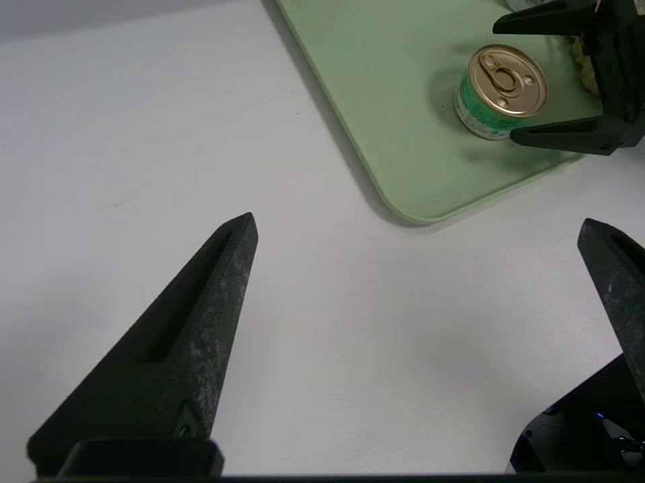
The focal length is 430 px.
(1) distance from camera to the can at (502, 89), in inches? A rough figure will do. Tell me briefly.
Solution: That's 12 inches.
(2) Test: the can at (502, 89) width greater than 1 inch? Yes or no?
Solution: Yes
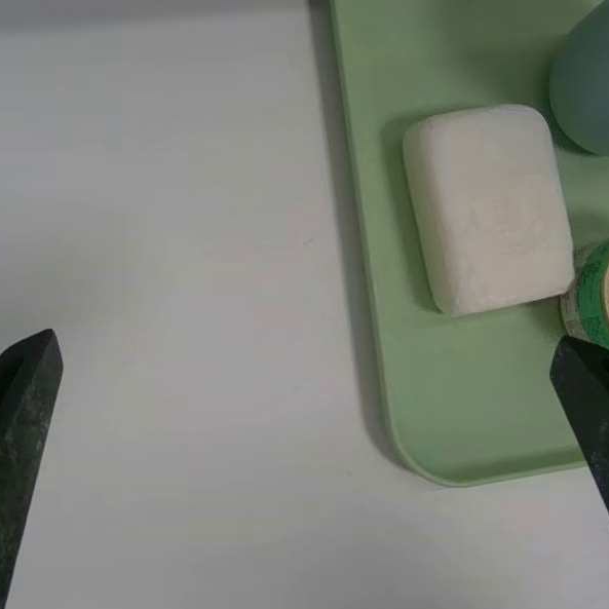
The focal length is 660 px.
(3) distance from camera to the white soap bar at (480, 152), in inches? A rough figure will do. Tell me briefly.
Solution: That's 11 inches.
(4) Test: the white soap bar at (480, 152) width greater than 5.8 inches? Yes or no?
Solution: No
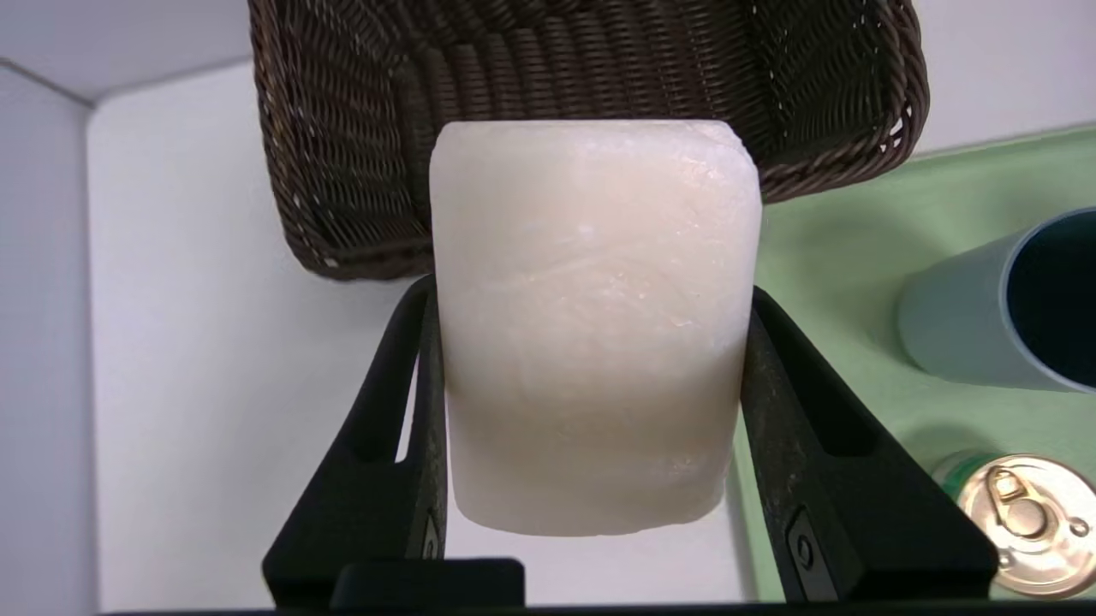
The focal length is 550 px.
(5) distance from camera to the white soap bar at (599, 212), in inches? A rough figure will do. Tell me briefly.
Solution: That's 4 inches.
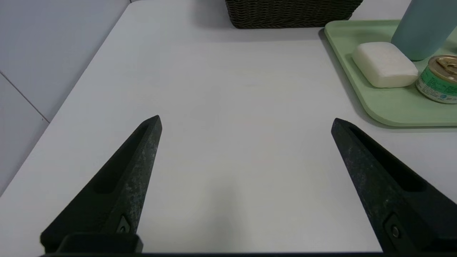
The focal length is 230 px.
(6) distance from camera to the can at (437, 80), in inches? A rough figure will do. Tell me briefly.
Solution: That's 12 inches.
